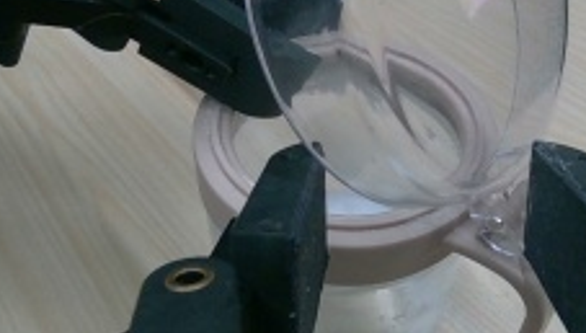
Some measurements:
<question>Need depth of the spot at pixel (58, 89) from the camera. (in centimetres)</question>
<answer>Roughly 30.2 cm.</answer>
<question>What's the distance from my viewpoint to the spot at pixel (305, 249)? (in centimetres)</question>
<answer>Roughly 7.5 cm.</answer>
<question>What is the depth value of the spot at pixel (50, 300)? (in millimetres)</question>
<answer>Roughly 221 mm.</answer>
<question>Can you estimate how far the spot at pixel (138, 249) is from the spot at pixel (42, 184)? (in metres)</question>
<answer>Roughly 0.057 m.</answer>
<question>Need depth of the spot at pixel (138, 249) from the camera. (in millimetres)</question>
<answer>Roughly 234 mm.</answer>
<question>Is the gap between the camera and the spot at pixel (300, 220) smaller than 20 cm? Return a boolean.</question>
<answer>True</answer>
